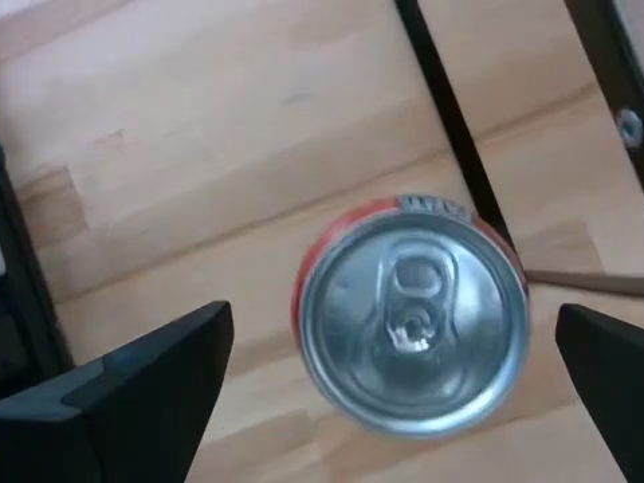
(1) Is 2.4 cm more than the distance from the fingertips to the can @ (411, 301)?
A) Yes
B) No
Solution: A
